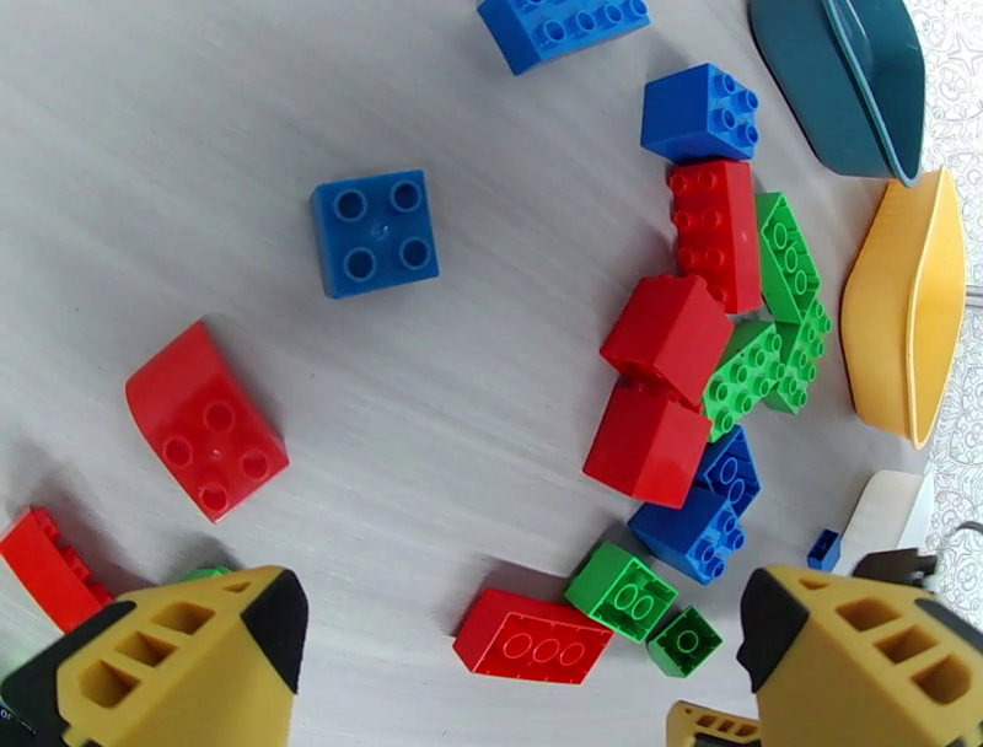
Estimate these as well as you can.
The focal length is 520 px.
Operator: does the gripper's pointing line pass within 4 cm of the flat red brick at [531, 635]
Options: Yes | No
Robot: No
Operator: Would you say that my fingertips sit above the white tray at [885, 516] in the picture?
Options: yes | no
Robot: no
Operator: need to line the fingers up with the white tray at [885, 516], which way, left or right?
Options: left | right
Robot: right
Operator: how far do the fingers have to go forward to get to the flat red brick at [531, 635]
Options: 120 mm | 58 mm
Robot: 58 mm
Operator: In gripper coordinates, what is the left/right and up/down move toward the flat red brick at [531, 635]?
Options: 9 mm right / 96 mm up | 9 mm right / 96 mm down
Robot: 9 mm right / 96 mm down
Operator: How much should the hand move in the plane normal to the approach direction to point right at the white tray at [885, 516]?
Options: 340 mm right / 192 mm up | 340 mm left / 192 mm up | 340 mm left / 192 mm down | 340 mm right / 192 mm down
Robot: 340 mm right / 192 mm down
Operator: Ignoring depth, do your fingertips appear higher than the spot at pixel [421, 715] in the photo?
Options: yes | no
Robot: yes
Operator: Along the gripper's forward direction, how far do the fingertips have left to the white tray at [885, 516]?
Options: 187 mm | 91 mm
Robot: 187 mm
